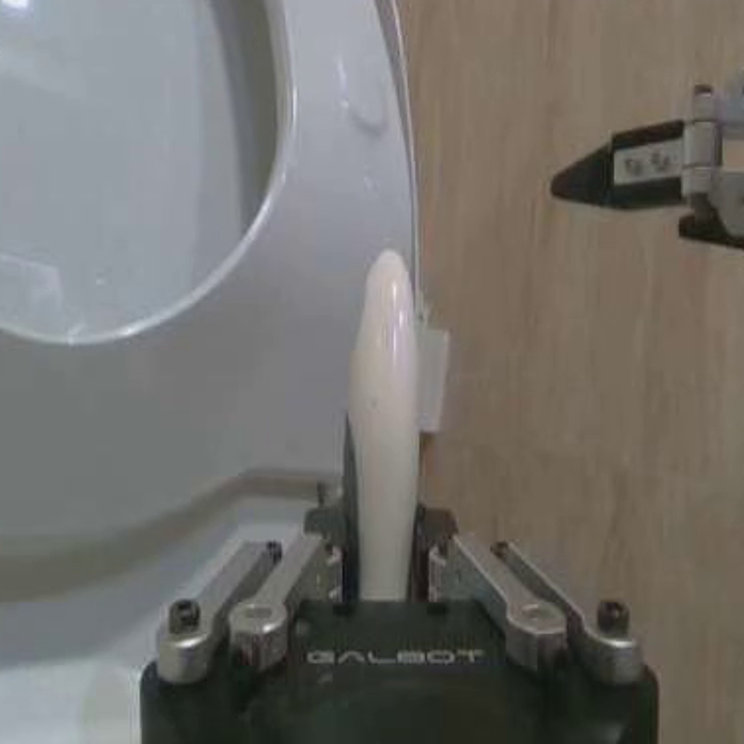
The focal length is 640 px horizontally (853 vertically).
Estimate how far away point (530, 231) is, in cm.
63.7
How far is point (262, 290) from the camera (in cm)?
28.3
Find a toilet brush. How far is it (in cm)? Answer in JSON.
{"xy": [382, 418], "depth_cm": 16.8}
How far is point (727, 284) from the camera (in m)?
0.552
